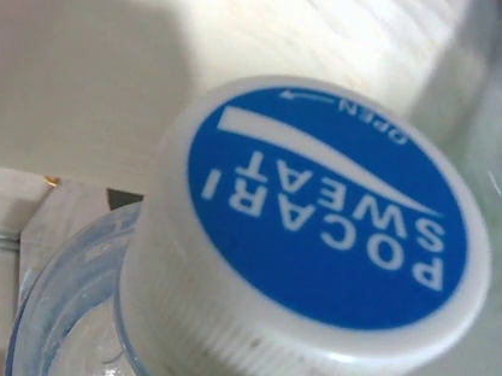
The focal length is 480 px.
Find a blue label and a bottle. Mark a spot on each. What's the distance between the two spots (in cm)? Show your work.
Blue label: pixel (317, 198), depth ≈ 5.7 cm
Bottle: pixel (210, 346), depth ≈ 5.5 cm
Difference in the image plane ≈ 2.1 cm
Depth difference = 5.7 - 5.5 = 0.2 cm
Total distance = √(difference in the image plane² + depth difference²) = √(2.1² + 0.2²) = 2.1 cm
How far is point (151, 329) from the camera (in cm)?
6.1
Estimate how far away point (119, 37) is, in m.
0.148
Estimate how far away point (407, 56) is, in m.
0.212
